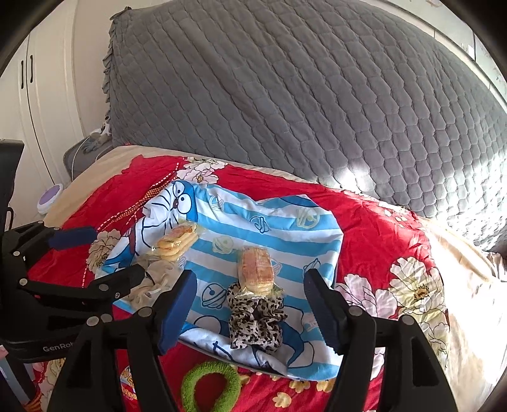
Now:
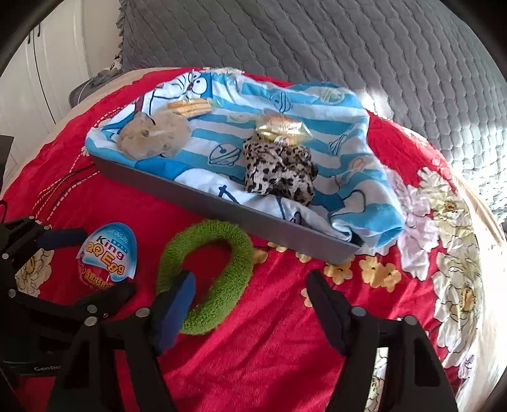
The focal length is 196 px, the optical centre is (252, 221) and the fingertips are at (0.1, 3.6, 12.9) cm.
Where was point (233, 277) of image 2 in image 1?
[228, 398]
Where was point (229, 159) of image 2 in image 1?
[218, 301]
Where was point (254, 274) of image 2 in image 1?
[242, 392]
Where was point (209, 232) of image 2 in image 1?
[210, 371]
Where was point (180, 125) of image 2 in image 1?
[173, 272]
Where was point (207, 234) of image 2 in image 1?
[208, 372]
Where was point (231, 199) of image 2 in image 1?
[222, 351]
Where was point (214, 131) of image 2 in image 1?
[202, 266]
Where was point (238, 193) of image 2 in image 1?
[226, 346]
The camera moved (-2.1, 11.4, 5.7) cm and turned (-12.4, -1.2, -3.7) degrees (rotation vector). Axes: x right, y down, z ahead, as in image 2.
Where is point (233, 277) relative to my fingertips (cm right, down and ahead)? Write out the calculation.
In image 1: (228, 398)
Lens distortion: too large to triangulate
Depth ≈ 12.0 cm
Right of the camera ≈ -1.2 cm
Down from the camera ≈ 3.6 cm
From the fingertips = (right, down, depth) - fingertips = (-1.2, 3.6, 12.0) - (0.1, 3.6, 12.9) = (-1.3, 0.0, -0.9) cm
Between the fingers? yes
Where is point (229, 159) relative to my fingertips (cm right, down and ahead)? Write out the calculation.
In image 1: (218, 301)
Lens distortion: too large to triangulate
Depth ≈ 19.7 cm
Right of the camera ≈ -2.4 cm
Down from the camera ≈ -6.5 cm
From the fingertips = (right, down, depth) - fingertips = (-2.4, -6.5, 19.7) - (0.1, 3.6, 12.9) = (-2.5, -10.1, 6.8) cm
Between the fingers? no
